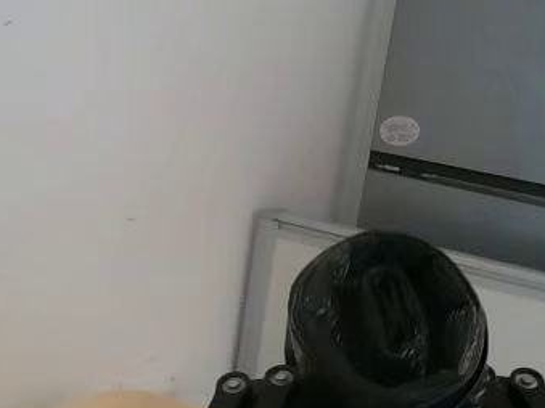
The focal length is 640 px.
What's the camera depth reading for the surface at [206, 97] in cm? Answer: 72.0 centimetres
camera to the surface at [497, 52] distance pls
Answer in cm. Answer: 102.8 centimetres
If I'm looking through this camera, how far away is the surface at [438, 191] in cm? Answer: 109.9 centimetres
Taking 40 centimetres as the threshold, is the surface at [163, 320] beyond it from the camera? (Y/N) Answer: Y
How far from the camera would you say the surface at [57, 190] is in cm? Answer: 57.2 centimetres
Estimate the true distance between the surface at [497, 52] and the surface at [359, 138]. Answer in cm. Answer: 26.9 centimetres
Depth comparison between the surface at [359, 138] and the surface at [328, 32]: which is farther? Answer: the surface at [359, 138]
